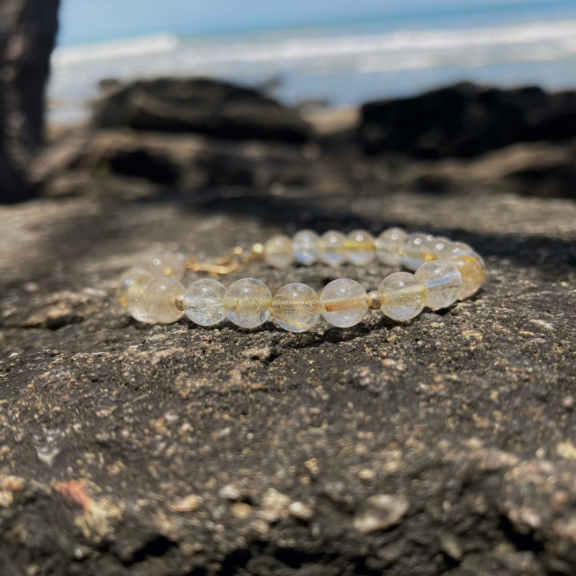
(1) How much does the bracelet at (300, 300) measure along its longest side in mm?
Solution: About 62mm
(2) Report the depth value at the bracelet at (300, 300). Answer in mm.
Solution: About 128mm
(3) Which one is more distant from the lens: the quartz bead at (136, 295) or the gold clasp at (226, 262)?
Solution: The gold clasp
